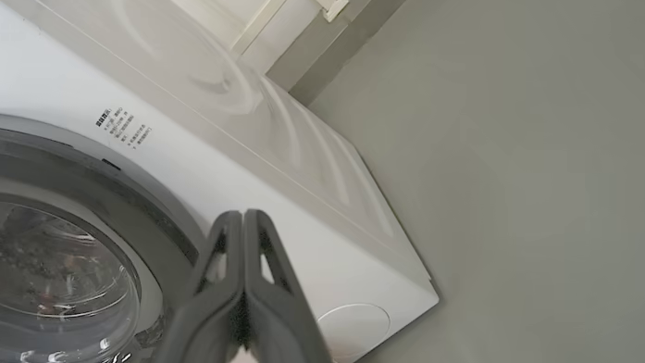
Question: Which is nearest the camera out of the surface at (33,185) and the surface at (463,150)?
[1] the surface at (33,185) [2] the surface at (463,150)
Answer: [1] the surface at (33,185)

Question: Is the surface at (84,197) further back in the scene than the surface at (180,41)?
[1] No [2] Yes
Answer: [1] No

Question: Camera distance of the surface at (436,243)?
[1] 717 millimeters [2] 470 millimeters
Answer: [1] 717 millimeters

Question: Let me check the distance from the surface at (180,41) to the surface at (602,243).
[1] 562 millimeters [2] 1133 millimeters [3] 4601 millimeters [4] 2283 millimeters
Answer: [1] 562 millimeters

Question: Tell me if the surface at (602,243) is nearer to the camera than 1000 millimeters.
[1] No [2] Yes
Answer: [2] Yes

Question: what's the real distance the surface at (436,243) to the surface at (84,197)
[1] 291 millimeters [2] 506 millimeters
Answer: [2] 506 millimeters

